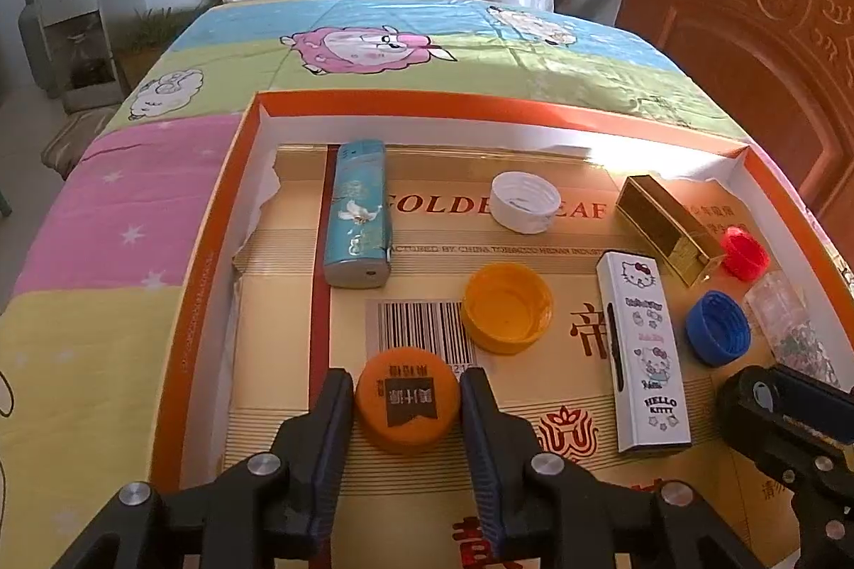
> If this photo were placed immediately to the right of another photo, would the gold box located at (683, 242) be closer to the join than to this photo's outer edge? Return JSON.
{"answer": "no"}
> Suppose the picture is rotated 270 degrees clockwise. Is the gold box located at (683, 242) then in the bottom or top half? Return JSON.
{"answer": "top"}
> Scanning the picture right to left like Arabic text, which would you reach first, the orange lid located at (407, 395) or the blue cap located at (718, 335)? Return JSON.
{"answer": "the blue cap"}
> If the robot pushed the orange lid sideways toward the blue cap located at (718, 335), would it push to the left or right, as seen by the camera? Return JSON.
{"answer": "right"}
